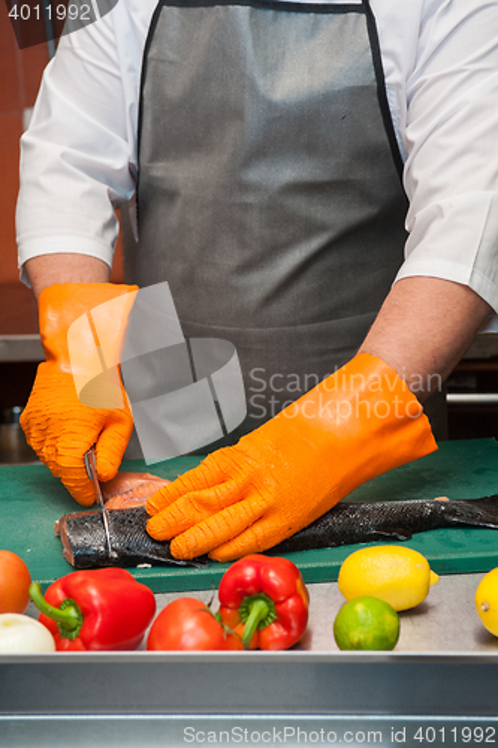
What's the 3D distance the red bell pepper at 96,609 to the tomato at 190,629 (centimeters)? Tell me briefly.
roughly 7.5 centimeters
How far is the knife at 99,494 from the orange rubber glove at 293,464 (centimeters)? Tell me briefly.
Somewhere around 21.6 centimeters.
Check whether the orange rubber glove at 293,464 measures more than 20 centimeters from side to side. Return a boolean.
false
Let me know the length of the lemon at 388,575. Measure in centimeters. Tell me briefly.
Around 8.3 centimeters long.
The red bell pepper at 96,609 — real length (centimeters)? Answer in a sentence.
It's about 9.4 centimeters long.
How long is the tomato at 190,629 please (centimeters)? Tell me briefly.
around 6.6 centimeters
